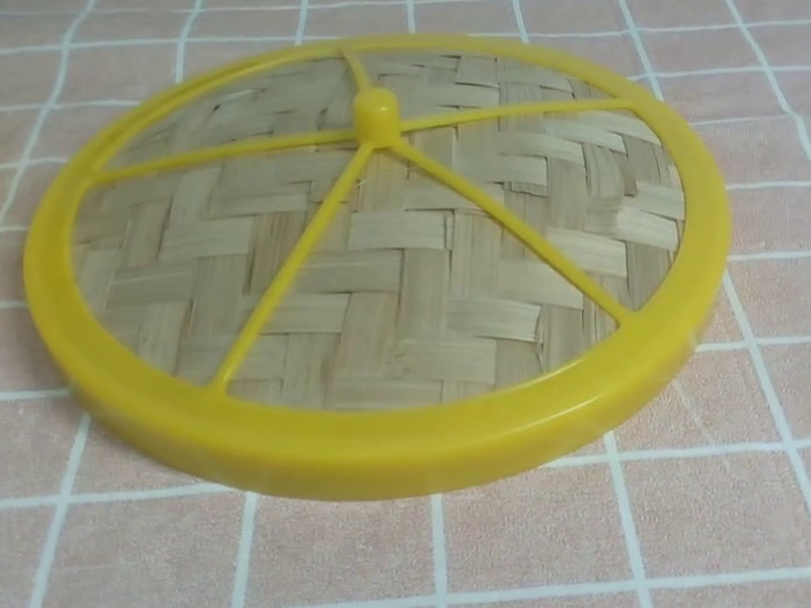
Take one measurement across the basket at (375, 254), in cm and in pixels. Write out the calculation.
Actual size ≈ 20.9 cm
Edge pixels: (31, 311), (729, 224)
Size in the image = √((729 − 31)² + (311 − 224)²) = 703 px
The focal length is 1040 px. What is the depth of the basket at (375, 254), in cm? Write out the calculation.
Depth = focal length × actual size ÷ size in the image = 1040 × 20.9 ÷ 703 = 30.9 cm
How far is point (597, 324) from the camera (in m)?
0.287
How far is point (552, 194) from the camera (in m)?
0.317
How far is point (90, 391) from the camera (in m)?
0.282
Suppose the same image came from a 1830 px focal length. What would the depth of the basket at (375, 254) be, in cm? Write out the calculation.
Depth = focal length × actual size ÷ size in the image = 1830 × 20.9 ÷ 703 = 54.4 cm
